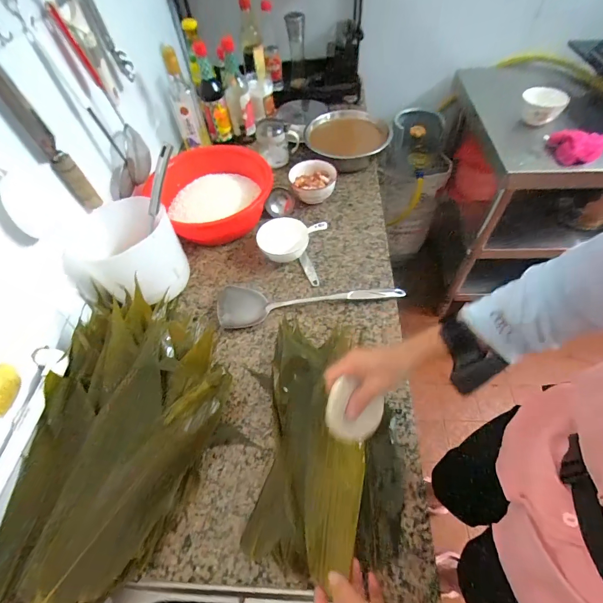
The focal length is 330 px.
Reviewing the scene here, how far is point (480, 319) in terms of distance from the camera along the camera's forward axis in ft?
1.282

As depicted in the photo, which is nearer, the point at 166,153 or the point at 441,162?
the point at 166,153

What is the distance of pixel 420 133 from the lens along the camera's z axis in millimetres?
1215

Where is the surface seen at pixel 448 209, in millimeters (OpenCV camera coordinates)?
(605, -380, 1347)

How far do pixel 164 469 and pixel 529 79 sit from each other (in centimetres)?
163.7

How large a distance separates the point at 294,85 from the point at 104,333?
3.660 ft

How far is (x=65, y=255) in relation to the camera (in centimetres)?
58.0

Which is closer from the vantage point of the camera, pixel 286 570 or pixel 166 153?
pixel 286 570

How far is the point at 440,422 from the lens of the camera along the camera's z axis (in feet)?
4.056

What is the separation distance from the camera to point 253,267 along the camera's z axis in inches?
28.20

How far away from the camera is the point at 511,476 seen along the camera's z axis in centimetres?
37.1

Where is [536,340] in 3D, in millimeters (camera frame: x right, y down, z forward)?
(273, 45, 380)

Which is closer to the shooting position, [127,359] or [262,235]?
[127,359]

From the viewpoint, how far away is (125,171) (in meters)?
0.681

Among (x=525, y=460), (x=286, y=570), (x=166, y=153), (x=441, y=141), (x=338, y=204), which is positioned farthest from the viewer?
(x=441, y=141)

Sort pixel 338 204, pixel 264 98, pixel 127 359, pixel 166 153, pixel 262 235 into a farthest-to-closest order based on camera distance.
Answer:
pixel 264 98
pixel 338 204
pixel 262 235
pixel 166 153
pixel 127 359

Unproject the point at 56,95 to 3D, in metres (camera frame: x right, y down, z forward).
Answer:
(-0.417, -0.351, 0.556)

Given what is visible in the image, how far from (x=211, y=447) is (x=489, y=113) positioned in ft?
4.823

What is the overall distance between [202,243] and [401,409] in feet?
1.774

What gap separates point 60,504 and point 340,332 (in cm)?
47.9

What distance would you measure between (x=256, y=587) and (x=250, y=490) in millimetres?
109

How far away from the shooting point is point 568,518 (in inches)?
11.76

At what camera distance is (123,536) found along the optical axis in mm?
421
